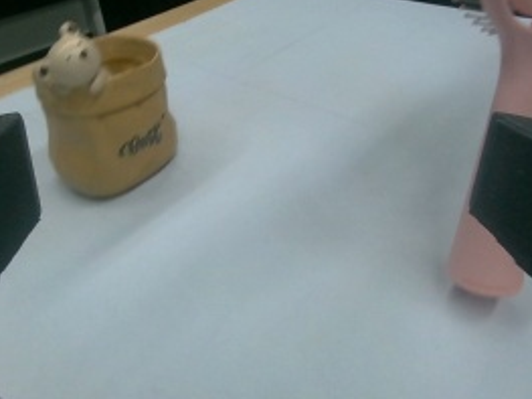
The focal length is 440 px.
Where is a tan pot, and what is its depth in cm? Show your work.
Position in the image: (112, 126)
Opposite edges: (50, 128), (167, 103)
Span in the image = sqrt((167 - 50)**2 + (128 - 103)**2) = 120 px
Real span ~ 7.1 cm
Distance = focal length * real span / span in the image = 440 * 7.1 / 120 = 26.0 cm
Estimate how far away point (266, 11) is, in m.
0.553
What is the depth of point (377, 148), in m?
0.305
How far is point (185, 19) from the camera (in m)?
0.581
